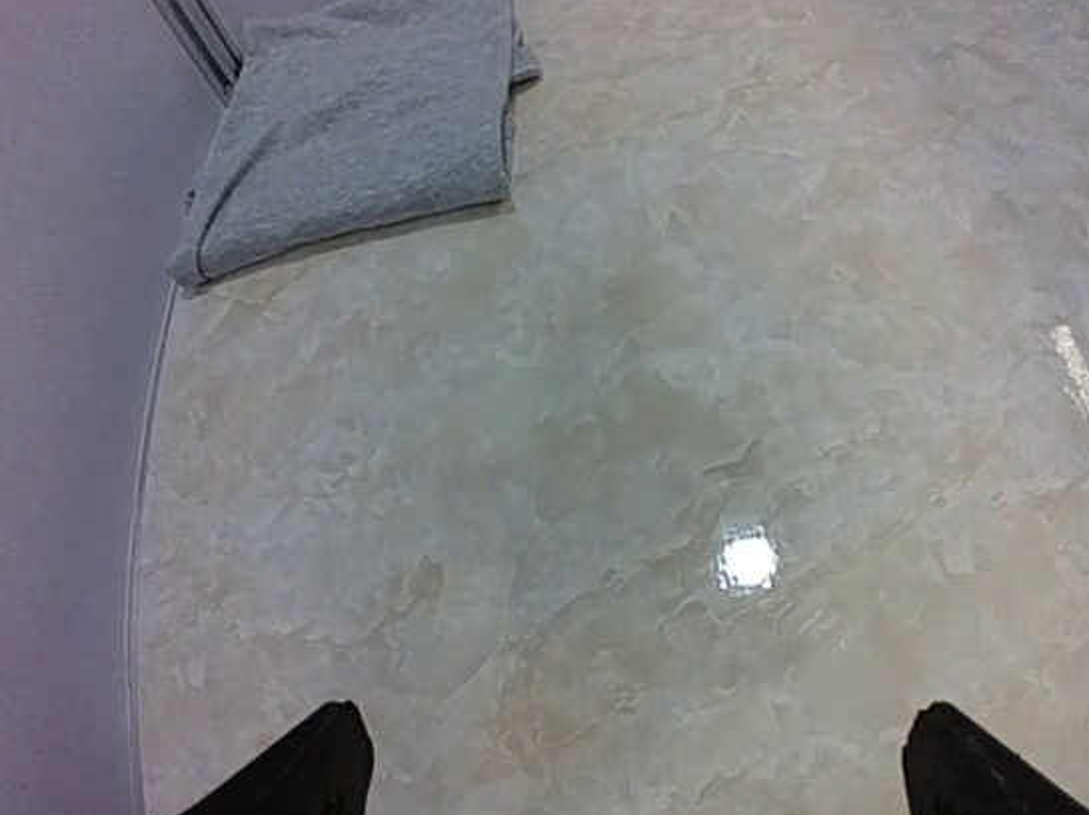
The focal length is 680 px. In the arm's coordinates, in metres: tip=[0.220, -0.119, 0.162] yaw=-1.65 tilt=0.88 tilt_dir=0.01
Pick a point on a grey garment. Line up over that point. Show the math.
Grey garment: pixel (366, 120)
Spot straight below the gripper: (679, 720)
Error right in the picture: about -0.179 m
Error up in the picture: about 0.315 m
Picture right, in the arm's axes = (cos(yaw), sin(yaw)) = (cos(-1.65), sin(-1.65)) = (-0.079, -0.997)
Picture up, in the arm's axes = (-sin(yaw), cos(yaw)) = (0.997, -0.079)
Move = error right * picture right + error up * picture up = -0.179 * (-0.079, -0.997) + 0.315 * (0.997, -0.079) = (0.328, 0.154) m
Target = tip + move = (0.220, -0.119) + (0.328, 0.154) = (0.548, 0.035) m
Length of the move = sqrt(0.328^2 + 0.154^2) = 0.362 m
Lined up to begin with (within 0.02 m)? 0.362 >= 0.02, so no
